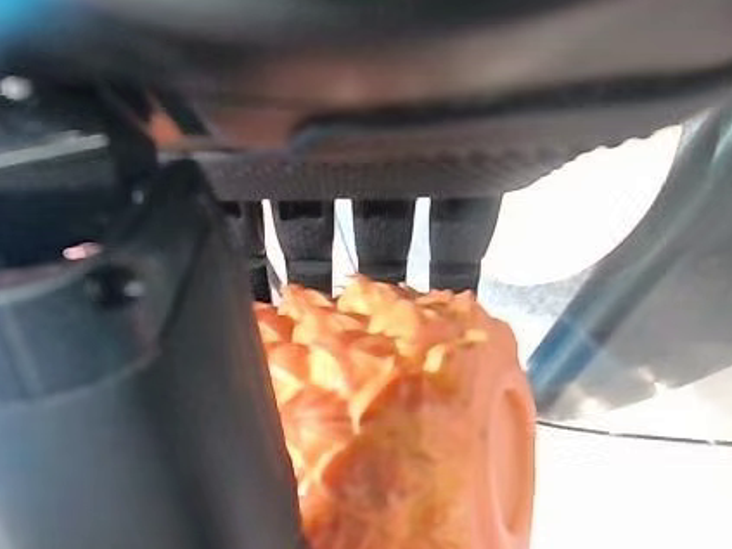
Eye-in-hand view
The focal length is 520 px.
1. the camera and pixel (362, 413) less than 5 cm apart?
No
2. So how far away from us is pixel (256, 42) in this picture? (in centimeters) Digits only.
5
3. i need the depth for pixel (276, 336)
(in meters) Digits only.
0.11
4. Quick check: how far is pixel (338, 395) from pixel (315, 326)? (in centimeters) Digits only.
2
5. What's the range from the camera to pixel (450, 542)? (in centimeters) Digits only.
9
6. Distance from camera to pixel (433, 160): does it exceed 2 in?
Yes
